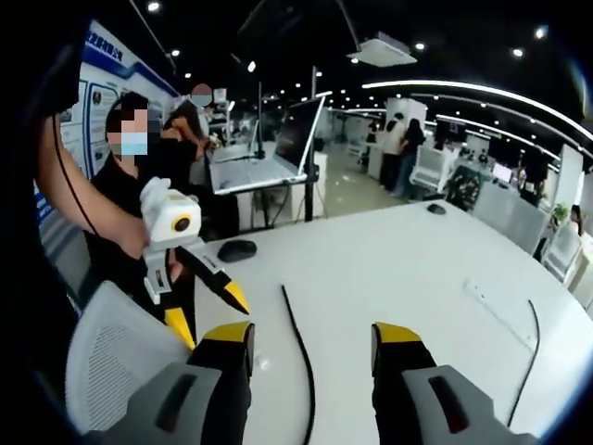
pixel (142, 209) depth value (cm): 17
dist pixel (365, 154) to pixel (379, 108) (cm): 166
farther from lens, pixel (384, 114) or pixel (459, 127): pixel (384, 114)
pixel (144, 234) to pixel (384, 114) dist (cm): 560
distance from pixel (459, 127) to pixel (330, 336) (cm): 363
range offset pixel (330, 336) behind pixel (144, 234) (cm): 10
